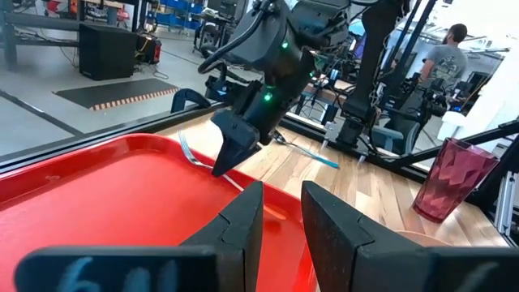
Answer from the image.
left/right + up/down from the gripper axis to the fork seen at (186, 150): left: 14.1cm, down: 10.4cm
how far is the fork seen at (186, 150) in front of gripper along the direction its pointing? approximately 33.2cm
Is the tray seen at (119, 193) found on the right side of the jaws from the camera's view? no
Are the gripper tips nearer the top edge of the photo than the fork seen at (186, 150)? no
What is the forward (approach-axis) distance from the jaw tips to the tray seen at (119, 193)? approximately 20.7cm
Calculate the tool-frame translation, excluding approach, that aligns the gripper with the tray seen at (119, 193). left: 19.8cm, down: 11.8cm
